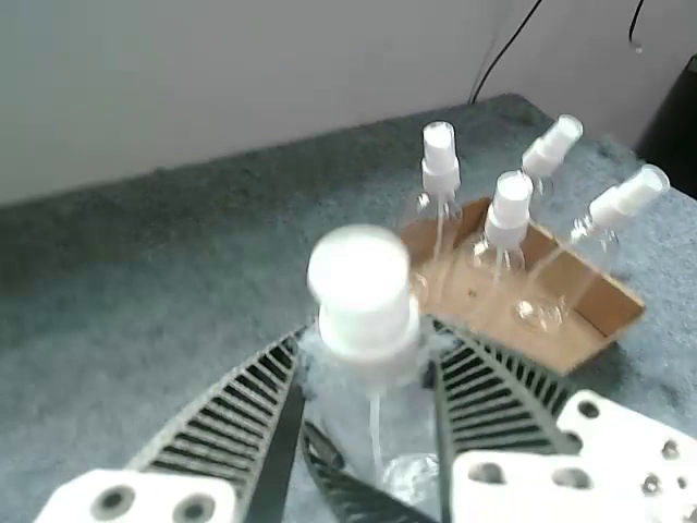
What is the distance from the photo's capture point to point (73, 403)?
27.5cm

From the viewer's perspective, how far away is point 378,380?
117mm

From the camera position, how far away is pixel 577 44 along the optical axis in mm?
758

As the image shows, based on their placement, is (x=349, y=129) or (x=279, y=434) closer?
(x=279, y=434)

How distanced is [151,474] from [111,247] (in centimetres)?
31.0

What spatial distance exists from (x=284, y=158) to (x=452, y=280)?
18.7cm

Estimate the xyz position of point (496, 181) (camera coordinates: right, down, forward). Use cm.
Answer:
(13.7, -7.4, 45.9)

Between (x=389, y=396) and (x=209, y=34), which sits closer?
(x=389, y=396)

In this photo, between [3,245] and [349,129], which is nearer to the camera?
[3,245]

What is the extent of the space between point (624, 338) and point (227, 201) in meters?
0.32

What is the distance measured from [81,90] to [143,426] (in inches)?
10.74

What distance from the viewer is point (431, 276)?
1.205ft

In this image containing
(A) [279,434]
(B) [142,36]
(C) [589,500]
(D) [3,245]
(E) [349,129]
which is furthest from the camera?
(E) [349,129]

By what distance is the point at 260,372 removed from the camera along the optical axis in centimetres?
10.9

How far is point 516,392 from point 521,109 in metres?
0.52

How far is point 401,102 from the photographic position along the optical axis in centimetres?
60.9

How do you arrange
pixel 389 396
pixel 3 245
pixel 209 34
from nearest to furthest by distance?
pixel 389 396, pixel 3 245, pixel 209 34

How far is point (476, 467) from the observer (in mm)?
78

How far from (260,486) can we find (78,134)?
1.360ft

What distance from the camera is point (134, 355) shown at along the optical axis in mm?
298

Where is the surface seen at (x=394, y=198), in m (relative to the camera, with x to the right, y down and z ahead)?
(0.040, -0.053, 0.424)

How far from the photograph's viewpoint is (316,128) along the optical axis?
0.57 metres

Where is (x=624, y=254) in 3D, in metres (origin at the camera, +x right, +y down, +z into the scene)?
(0.229, -0.005, 0.412)
